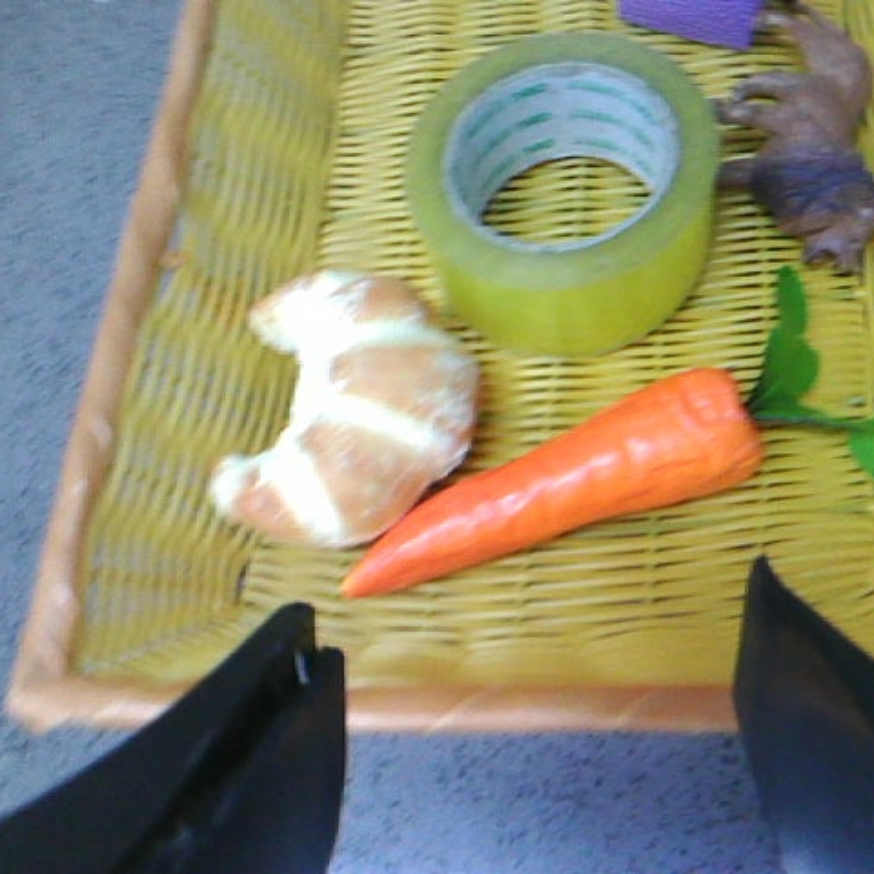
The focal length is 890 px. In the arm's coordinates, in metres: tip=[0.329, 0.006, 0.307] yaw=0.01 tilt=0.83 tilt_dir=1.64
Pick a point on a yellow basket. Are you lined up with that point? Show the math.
Yellow basket: at (605, 627)
Where the gripper would land if lowered straight down: (580, 785)
Gap right in the image ≈ 0.011 m
Gap up in the image ≈ 0.045 m
Image right, in the arm's axes = (cos(yaw), sin(yaw)) = (cos(0.01), sin(0.01)) = (1.000, 0.010)
Image up, in the arm's axes = (-sin(yaw), cos(yaw)) = (-0.010, 1.000)
Move = gap right * image right + gap up * image up = 0.011 * (1.000, 0.010) + 0.045 * (-0.010, 1.000) = (0.011, 0.045) m
Goal = tip + move = (0.329, 0.006) + (0.011, 0.045) = (0.340, 0.051) m
Length of the move = sqrt(0.011^2 + 0.045^2) = 0.046 m
Lined up (within 0.02 m)? 0.046 >= 0.02, so no
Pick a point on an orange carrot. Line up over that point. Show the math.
Orange carrot: at (678, 441)
Where the gripper would land if lowered straight down: (580, 785)
Gap right in the image ≈ 0.037 m
Gap up in the image ≈ 0.094 m
Image right, in the arm's axes = (cos(yaw), sin(yaw)) = (cos(0.01), sin(0.01)) = (1.000, 0.010)
Image up, in the arm's axes = (-sin(yaw), cos(yaw)) = (-0.010, 1.000)
Move = gap right * image right + gap up * image up = 0.037 * (1.000, 0.010) + 0.094 * (-0.010, 1.000) = (0.036, 0.094) m
Goal = tip + move = (0.329, 0.006) + (0.036, 0.094) = (0.365, 0.100) m
Length of the move = sqrt(0.036^2 + 0.094^2) = 0.101 m
Lined up before moving (within 0.02 m)? 0.101 >= 0.02, so no
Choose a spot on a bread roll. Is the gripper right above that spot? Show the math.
Bread roll: at (386, 386)
Where the gripper would land if lowered straight down: (580, 785)
Gap right in the image ≈ -0.053 m
Gap up in the image ≈ 0.112 m
Image right, in the arm's axes = (cos(yaw), sin(yaw)) = (cos(0.01), sin(0.01)) = (1.000, 0.010)
Image up, in the arm's axes = (-sin(yaw), cos(yaw)) = (-0.010, 1.000)
Move = gap right * image right + gap up * image up = -0.053 * (1.000, 0.010) + 0.112 * (-0.010, 1.000) = (-0.054, 0.111) m
Goal = tip + move = (0.329, 0.006) + (-0.054, 0.111) = (0.275, 0.117) m
Length of the move = sqrt((-0.054)^2 + 0.111^2) = 0.123 m
Lined up (within 0.02 m)? 0.123 >= 0.02, so no
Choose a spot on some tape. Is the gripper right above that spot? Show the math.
Tape: at (552, 95)
Where the gripper would land if lowered straight down: (580, 785)
Gap right in the image ≈ 0.003 m
Gap up in the image ≈ 0.238 m
Image right, in the arm's axes = (cos(yaw), sin(yaw)) = (cos(0.01), sin(0.01)) = (1.000, 0.010)
Image up, in the arm's axes = (-sin(yaw), cos(yaw)) = (-0.010, 1.000)
Move = gap right * image right + gap up * image up = 0.003 * (1.000, 0.010) + 0.238 * (-0.010, 1.000) = (0.001, 0.238) m
Goal = tip + move = (0.329, 0.006) + (0.001, 0.238) = (0.330, 0.244) m
Length of the move = sqrt(0.001^2 + 0.238^2) = 0.238 m
Lined up (within 0.02 m)? 0.238 >= 0.02, so no
